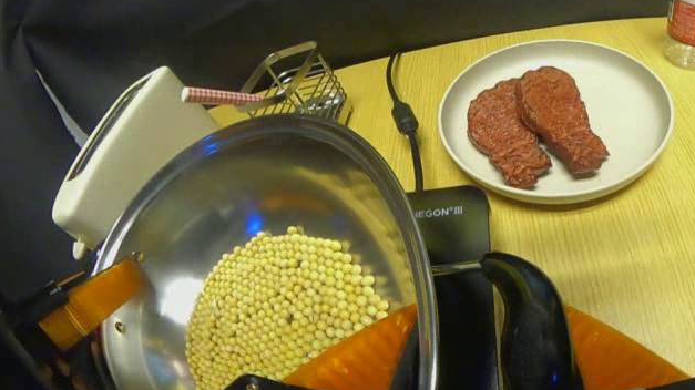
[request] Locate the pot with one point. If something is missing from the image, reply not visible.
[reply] x=255, y=198
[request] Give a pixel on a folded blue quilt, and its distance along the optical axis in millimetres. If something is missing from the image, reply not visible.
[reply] not visible
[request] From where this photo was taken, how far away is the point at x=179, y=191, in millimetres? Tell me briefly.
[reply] Around 263mm.
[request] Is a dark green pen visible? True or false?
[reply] False
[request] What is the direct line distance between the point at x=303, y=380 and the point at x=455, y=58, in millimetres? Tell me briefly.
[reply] 410mm or so.
